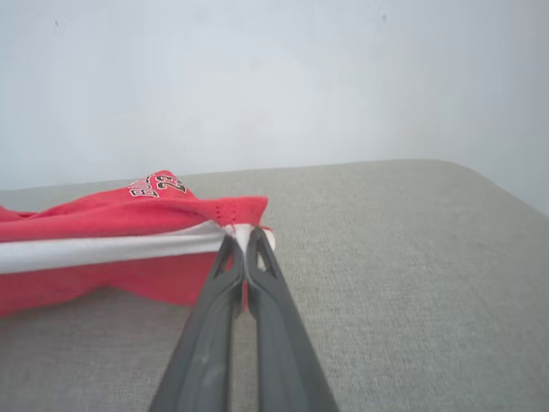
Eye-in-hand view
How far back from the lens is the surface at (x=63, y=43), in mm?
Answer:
I'd estimate 517 mm.
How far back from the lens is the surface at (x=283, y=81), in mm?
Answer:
I'd estimate 570 mm.
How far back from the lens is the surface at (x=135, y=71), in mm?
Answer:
I'd estimate 547 mm.
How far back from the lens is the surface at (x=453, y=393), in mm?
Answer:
I'd estimate 157 mm.
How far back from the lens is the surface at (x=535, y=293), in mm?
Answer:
I'd estimate 218 mm.
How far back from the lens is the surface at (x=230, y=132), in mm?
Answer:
I'd estimate 606 mm.
